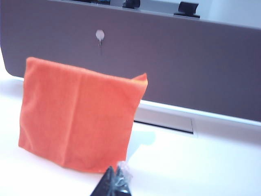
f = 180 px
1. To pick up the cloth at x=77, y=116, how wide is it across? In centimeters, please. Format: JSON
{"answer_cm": 28.3}
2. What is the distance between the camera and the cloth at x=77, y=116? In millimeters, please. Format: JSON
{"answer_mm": 431}
